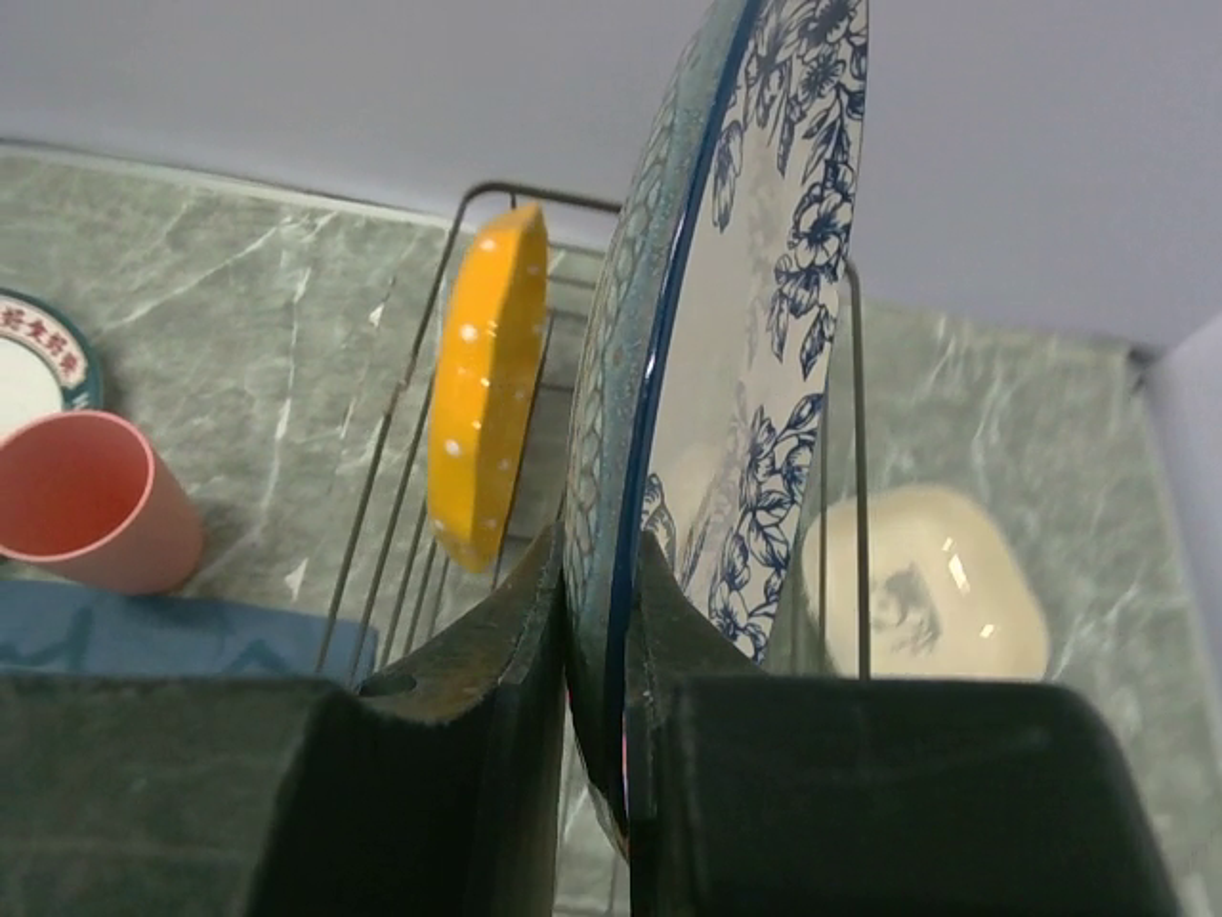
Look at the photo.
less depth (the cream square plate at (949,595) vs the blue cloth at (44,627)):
blue cloth
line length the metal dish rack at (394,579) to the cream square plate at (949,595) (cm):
36.1
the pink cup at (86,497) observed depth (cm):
40.6
